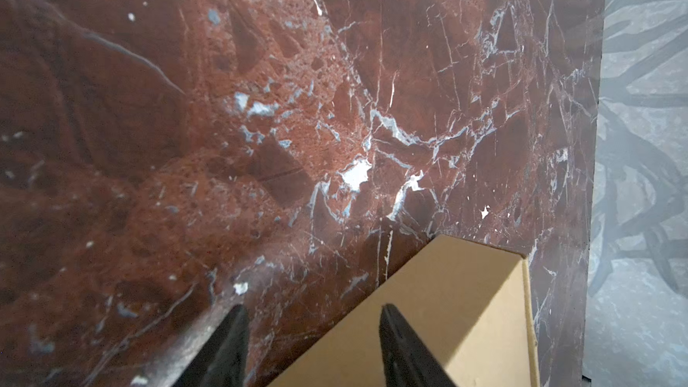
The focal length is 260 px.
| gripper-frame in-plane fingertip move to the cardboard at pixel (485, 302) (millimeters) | right by 82, down by 21 |
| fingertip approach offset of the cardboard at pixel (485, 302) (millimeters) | 23 |
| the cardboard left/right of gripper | right |
